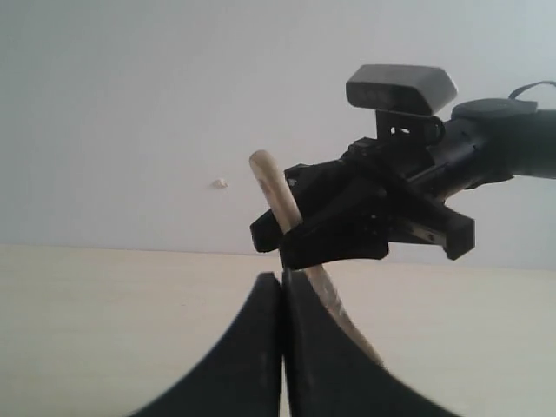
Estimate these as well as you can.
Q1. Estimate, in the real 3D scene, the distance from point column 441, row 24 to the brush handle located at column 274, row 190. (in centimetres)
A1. It comes to 64.9 cm.

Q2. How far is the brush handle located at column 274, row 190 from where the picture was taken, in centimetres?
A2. That's 24.3 cm.

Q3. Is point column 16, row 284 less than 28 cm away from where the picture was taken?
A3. Nope

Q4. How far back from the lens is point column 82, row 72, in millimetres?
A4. Roughly 667 mm.

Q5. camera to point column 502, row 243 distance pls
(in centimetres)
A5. About 92.9 cm from the camera.

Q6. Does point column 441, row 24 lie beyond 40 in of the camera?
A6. Nope

